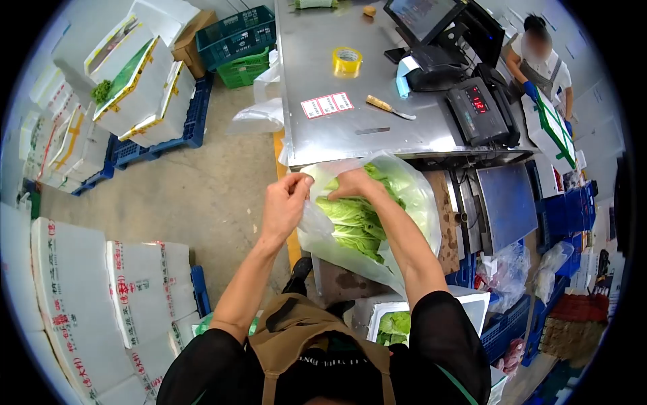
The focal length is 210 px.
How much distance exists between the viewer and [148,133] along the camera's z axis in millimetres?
1211

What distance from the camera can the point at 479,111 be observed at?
52.1cm

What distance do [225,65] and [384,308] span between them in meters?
1.784

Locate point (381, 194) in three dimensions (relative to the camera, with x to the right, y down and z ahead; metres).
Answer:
(0.141, -0.022, 0.422)

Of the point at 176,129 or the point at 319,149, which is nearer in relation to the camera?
the point at 319,149

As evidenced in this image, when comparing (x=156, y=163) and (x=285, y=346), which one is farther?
(x=156, y=163)

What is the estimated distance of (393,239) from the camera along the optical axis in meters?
0.378

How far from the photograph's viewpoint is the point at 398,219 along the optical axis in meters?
0.378

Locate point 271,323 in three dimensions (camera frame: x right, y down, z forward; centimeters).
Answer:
(-10.8, 29.5, 45.0)

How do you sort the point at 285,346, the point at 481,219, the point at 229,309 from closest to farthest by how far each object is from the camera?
the point at 285,346
the point at 229,309
the point at 481,219

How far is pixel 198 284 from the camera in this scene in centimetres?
119.8

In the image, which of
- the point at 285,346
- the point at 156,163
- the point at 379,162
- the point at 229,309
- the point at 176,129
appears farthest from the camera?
the point at 156,163

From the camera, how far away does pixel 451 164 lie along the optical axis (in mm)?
916

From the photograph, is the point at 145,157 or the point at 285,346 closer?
the point at 285,346

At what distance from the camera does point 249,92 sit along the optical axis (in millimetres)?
1529

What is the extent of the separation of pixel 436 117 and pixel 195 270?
1596 millimetres

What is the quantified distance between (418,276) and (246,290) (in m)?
0.300

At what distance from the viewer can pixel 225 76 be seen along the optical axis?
1347 mm

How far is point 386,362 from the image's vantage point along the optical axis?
8.13 inches

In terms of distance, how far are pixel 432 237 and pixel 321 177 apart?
363mm

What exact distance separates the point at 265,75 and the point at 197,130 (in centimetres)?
83.9

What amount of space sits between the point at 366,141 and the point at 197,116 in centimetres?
143.2

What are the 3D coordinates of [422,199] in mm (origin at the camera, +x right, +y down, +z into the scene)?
(299, -16, 520)
